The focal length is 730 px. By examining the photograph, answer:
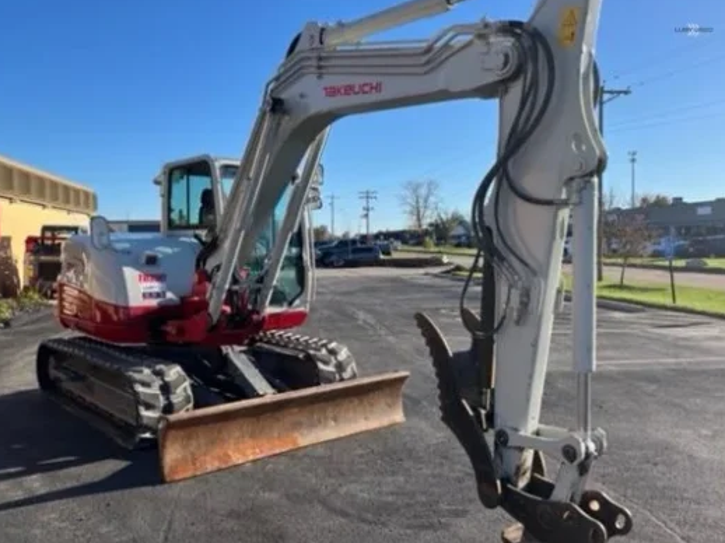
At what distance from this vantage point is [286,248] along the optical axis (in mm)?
7217

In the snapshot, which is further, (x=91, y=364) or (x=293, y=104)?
(x=91, y=364)

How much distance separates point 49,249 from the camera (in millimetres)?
22331

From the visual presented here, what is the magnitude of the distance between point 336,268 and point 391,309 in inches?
1120

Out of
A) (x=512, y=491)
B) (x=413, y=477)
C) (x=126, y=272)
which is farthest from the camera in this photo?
(x=126, y=272)

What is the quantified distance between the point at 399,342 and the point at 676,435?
6.74 meters

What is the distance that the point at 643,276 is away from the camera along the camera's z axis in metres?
34.3

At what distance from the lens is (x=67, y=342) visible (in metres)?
8.49

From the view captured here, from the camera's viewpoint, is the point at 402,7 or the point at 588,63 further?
the point at 402,7

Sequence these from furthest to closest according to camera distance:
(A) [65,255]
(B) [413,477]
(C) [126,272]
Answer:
(A) [65,255] → (C) [126,272] → (B) [413,477]

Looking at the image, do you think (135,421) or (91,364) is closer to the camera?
(135,421)

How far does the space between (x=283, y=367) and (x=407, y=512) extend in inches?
128

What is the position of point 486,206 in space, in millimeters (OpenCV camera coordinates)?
(710, -373, 4154)

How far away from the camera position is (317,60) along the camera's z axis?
221 inches

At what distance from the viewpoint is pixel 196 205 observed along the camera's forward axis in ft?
25.4

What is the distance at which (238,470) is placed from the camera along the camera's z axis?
6.07 meters

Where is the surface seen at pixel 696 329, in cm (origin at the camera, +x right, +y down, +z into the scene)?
(728, 127, 1573)

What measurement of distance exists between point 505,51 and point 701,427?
510 cm

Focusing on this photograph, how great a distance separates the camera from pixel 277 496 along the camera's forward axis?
5494mm

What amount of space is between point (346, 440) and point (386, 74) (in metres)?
3.52

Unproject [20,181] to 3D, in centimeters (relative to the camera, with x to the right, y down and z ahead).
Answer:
(-1179, -311, 2537)

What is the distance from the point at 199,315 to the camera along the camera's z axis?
7081 millimetres

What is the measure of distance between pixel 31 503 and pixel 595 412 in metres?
5.63
